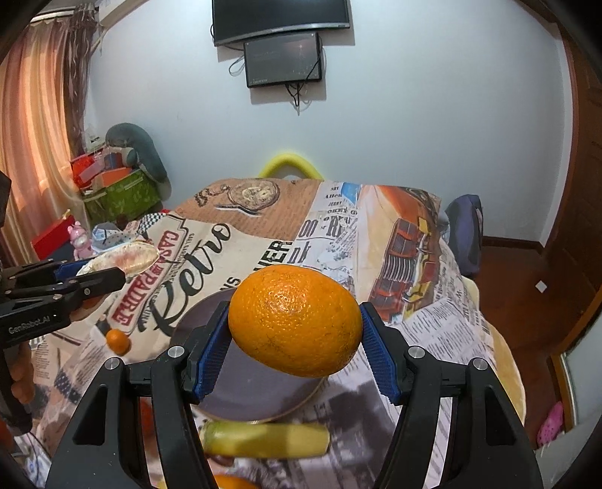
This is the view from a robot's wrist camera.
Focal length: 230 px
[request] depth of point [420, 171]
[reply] Around 114.2 centimeters.
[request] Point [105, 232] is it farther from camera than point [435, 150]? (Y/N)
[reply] N.
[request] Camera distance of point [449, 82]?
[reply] Around 79.3 centimeters.
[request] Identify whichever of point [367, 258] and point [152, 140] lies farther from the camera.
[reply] Point [152, 140].
